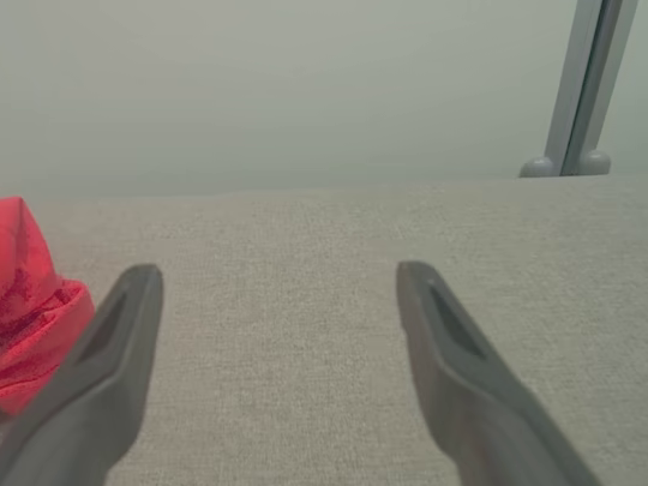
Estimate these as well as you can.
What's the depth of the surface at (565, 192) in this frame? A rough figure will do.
44 cm or so.
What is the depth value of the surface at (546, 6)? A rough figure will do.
Approximately 66 cm.
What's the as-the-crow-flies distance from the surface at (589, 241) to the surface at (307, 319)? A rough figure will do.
Around 19 cm, point to point.
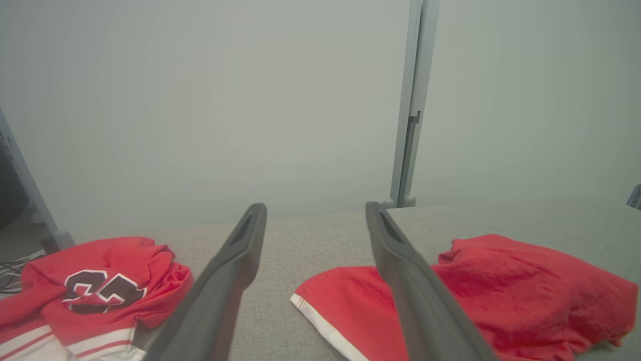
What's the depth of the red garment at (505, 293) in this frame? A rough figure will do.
21 cm or so.
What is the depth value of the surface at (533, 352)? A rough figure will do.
Approximately 18 cm.
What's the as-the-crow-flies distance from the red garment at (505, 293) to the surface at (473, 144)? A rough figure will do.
Around 66 cm, point to point.
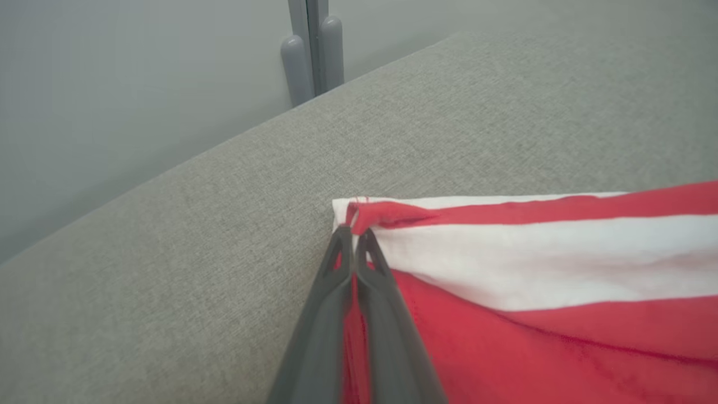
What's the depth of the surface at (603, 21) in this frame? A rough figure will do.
27 cm or so.
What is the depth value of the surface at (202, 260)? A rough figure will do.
Approximately 12 cm.
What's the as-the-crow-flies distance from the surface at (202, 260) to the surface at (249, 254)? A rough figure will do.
Around 2 cm, point to point.
